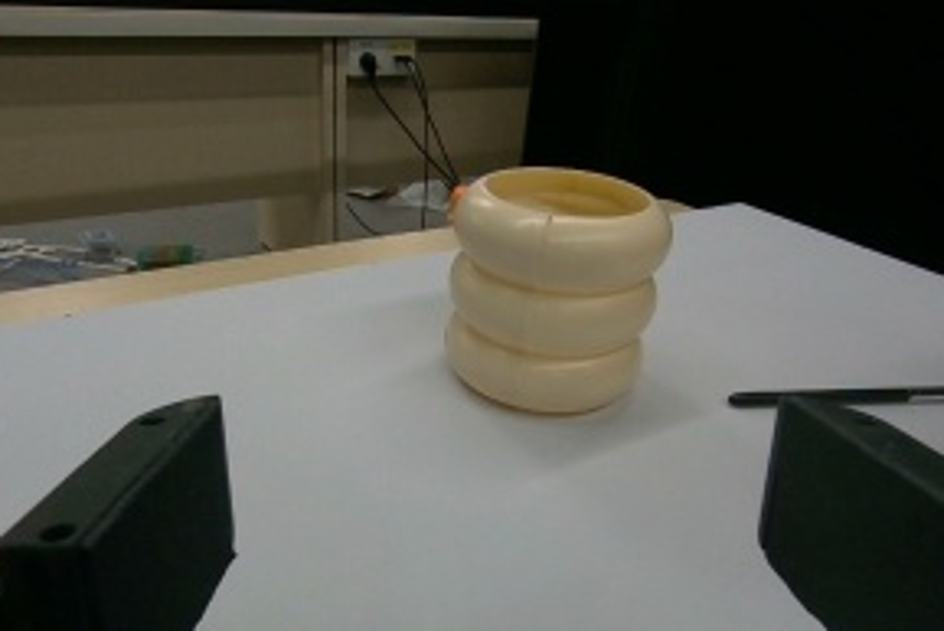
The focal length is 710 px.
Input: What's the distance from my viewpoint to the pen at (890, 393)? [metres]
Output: 0.375 m.
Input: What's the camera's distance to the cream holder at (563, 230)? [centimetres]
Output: 29.3 cm.
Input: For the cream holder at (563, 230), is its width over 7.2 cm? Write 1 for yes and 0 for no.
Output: 1
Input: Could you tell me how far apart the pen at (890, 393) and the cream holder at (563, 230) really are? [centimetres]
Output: 21.8 cm.
